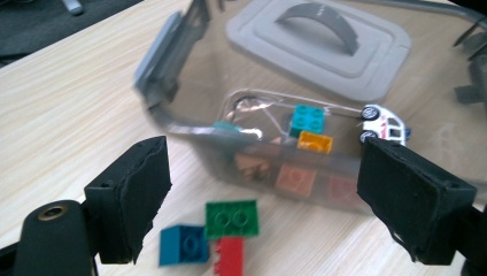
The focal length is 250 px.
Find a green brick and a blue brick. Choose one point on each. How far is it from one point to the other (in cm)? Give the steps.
Green brick: pixel (232, 217), depth ≈ 22.8 cm
Blue brick: pixel (183, 250), depth ≈ 21.2 cm
Difference across the image ≈ 4.7 cm
Depth difference = 22.8 − 21.2 = 1.6 cm
Distance = √(difference across the image² + depth difference²) = √(4.7² + 1.6²) = 5.0 cm
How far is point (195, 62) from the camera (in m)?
0.22
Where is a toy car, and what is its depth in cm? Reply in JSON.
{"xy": [384, 127], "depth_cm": 24.0}
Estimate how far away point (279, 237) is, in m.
0.24
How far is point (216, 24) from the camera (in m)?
0.24
